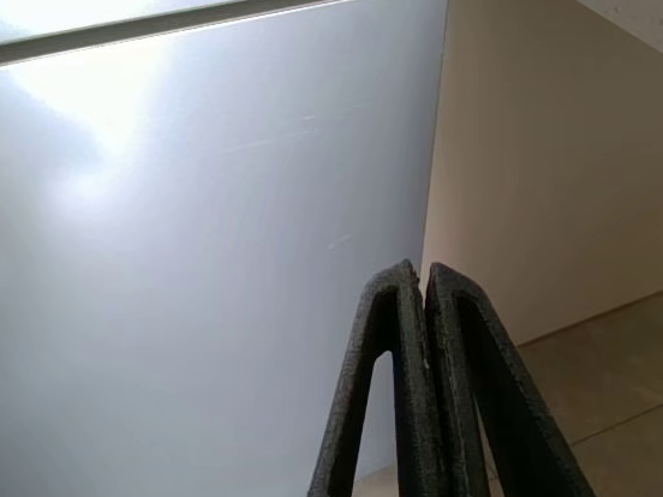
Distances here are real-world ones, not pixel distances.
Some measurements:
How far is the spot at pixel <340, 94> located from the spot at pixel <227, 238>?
17.4 cm.
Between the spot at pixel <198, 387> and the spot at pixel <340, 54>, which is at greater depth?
The spot at pixel <198, 387>.
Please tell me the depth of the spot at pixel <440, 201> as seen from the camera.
96.6 cm.
